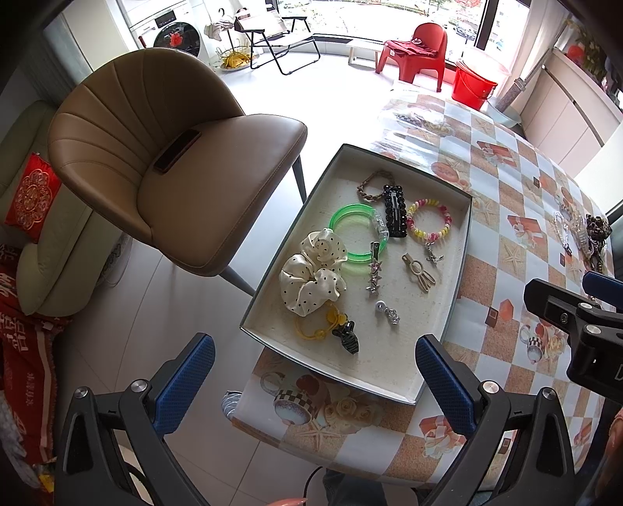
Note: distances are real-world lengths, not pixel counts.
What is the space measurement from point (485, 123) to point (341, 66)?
163.8 centimetres

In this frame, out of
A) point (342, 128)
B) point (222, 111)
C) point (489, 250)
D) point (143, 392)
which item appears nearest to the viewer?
point (143, 392)

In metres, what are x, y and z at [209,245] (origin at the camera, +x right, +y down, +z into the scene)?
(-0.215, -0.044, 0.458)

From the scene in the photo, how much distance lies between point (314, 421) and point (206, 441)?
841mm

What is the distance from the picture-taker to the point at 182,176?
52.5 cm

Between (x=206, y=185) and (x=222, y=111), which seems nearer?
(x=206, y=185)

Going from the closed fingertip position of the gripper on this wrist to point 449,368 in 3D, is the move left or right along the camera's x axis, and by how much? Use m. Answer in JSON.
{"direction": "right", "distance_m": 0.053}

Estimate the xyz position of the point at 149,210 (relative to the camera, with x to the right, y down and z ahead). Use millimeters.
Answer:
(-433, -146, 511)

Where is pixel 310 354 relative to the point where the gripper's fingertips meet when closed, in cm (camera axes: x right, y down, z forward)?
(-0.5, 6.6, 13.3)

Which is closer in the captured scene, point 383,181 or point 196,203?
point 383,181

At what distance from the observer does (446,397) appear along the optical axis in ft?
0.241

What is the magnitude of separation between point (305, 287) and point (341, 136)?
1132 mm

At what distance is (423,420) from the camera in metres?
0.225

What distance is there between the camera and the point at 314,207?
1.026 feet

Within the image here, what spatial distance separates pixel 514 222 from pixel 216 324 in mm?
962

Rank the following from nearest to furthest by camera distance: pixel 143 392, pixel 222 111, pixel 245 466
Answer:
pixel 143 392 → pixel 222 111 → pixel 245 466

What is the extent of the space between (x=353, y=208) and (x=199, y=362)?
0.268 metres

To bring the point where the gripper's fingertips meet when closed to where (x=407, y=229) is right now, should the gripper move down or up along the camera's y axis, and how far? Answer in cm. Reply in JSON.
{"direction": "up", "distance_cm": 8.4}

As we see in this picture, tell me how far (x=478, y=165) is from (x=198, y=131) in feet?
2.365

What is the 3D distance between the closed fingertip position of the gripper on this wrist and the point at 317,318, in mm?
144

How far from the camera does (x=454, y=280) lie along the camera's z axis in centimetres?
26.0

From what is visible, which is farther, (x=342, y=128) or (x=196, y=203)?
(x=342, y=128)

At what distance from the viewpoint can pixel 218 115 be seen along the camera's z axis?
58.4cm

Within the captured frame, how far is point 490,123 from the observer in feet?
1.232

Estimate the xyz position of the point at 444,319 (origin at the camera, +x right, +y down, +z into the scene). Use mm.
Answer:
(150, 61, 244)

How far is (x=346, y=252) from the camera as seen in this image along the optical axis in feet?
0.904

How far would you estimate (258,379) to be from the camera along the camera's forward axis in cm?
25.4
